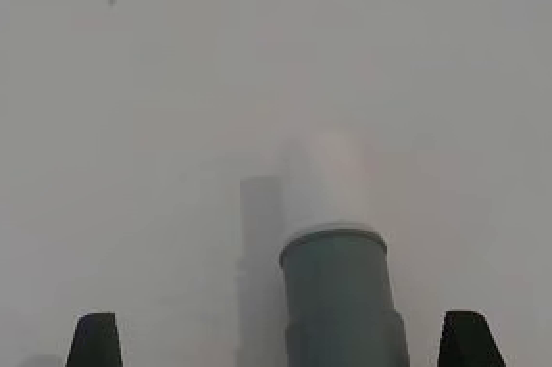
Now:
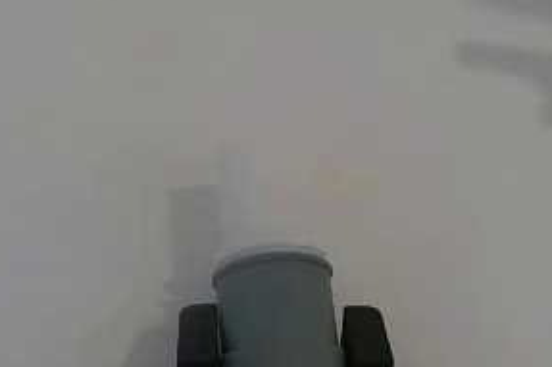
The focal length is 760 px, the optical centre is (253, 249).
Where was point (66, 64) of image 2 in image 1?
[79, 78]
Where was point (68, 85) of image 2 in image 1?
[81, 96]
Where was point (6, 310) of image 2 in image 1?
[31, 294]
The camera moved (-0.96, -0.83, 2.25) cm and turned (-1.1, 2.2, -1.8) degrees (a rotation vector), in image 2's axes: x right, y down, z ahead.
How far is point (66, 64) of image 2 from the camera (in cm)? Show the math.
Same point in image 1: (79, 78)
Lens distortion: small
Without the rotation = (79, 78) rotated by (1.1, -2.2, 1.8) degrees = (53, 55)
Disparity in x = 53 - 66 = -13 px
Pixels from centre = 53 - 253 = -200 px
Depth = (focal length * move right - pixels from centre * move ahead) / disparity = (760 * (-0.96) - (-200) * 2.25) / (-13) = (-729.6 - (-450)) / (-13) = -279.6 / (-13) = 21.5 cm
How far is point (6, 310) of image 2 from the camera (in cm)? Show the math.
Same point in image 1: (31, 294)
Lens distortion: small
Without the rotation = (31, 294) rotated by (1.1, -2.2, 1.8) degrees = (-2, 272)
Disparity in y = 272 - 310 = -38 px
Pixels from centre = 272 - 249 = 23 px
Depth = (focal length * move down - pixels from centre * move ahead) / disparity = (760 * (-0.83) - 23 * 2.25) / (-38) = (-630.8 - 51.75) / (-38) = -682.55 / (-38) = 18.0 cm
